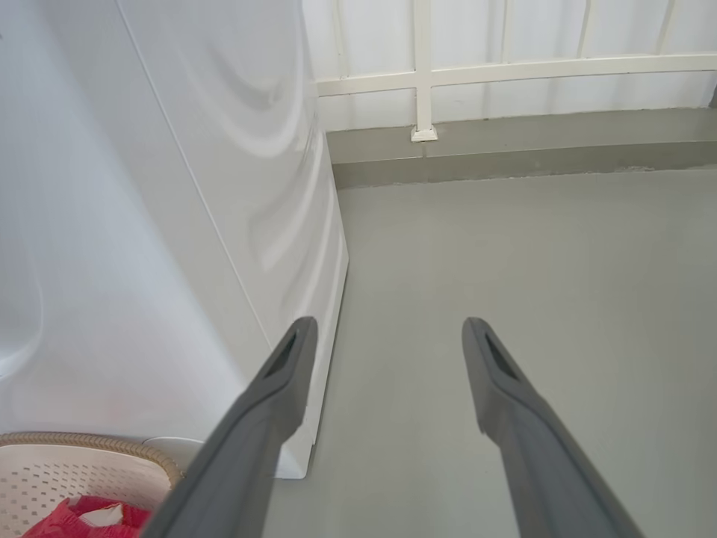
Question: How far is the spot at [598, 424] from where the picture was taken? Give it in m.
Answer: 0.422

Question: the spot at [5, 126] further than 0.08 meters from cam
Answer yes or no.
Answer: Yes

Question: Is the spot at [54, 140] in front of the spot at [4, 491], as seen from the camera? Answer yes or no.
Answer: Yes

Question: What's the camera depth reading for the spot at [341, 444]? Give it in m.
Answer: 0.456

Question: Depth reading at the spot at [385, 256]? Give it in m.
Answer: 0.732

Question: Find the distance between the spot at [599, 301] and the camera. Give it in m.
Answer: 0.564

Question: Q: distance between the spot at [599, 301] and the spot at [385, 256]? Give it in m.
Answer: 0.378

